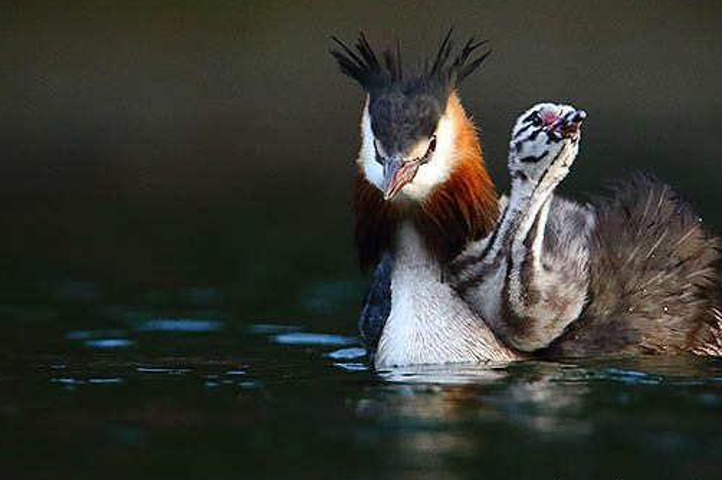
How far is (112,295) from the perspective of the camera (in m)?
14.3

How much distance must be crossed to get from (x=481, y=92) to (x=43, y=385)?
54.5 feet

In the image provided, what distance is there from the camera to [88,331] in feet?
41.5

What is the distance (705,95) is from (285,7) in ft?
18.2

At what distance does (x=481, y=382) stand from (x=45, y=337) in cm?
310

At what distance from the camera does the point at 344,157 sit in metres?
22.8

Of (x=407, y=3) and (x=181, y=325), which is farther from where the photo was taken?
(x=407, y=3)

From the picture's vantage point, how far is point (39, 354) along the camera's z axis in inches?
458

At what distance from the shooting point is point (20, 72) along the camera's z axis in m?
27.7

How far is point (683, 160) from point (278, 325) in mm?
9434

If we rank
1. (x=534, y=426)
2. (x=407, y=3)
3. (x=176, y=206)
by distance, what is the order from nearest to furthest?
1. (x=534, y=426)
2. (x=176, y=206)
3. (x=407, y=3)

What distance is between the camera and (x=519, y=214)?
10890 mm

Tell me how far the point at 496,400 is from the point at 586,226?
215 centimetres

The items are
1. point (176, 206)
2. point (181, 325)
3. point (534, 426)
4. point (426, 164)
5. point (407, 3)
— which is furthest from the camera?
point (407, 3)

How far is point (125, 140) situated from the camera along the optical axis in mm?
24304

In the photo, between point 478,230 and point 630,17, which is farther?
point 630,17

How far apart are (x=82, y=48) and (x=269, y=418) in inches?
764

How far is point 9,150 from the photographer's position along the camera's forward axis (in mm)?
23508

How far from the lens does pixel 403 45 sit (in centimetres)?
2688

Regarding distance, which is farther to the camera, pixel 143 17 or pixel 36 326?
pixel 143 17

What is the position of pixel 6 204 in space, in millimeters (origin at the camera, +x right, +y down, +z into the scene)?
(-3083, -306, 19208)

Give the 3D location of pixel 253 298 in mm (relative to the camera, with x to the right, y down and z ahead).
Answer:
(-690, 375, 14226)

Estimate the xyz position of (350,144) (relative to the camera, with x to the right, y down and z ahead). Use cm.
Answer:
(-12, -102, 2358)
